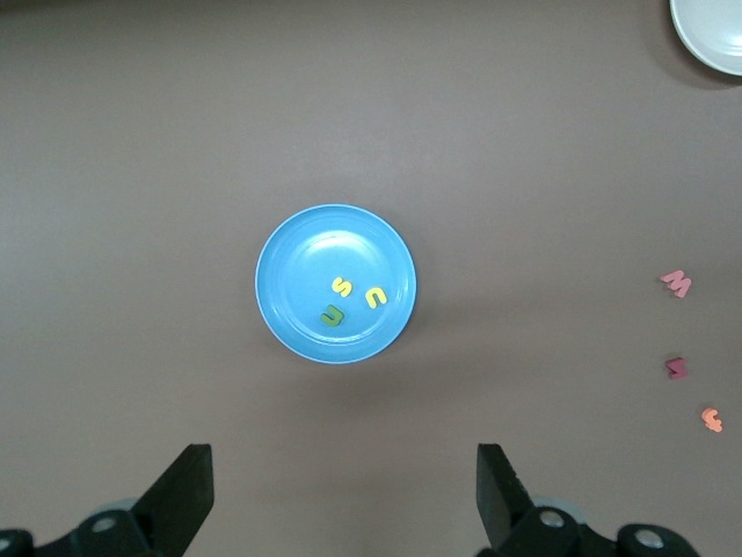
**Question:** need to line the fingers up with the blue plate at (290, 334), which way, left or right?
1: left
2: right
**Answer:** 1

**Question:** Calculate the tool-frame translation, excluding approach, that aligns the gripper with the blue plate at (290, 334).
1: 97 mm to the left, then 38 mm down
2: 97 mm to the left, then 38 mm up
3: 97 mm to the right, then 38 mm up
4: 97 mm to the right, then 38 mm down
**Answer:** 1

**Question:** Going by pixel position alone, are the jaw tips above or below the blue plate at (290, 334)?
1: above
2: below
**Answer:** 2

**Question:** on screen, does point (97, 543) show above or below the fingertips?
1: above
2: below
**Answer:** 2

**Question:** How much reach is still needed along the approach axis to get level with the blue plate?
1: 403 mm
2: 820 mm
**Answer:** 1

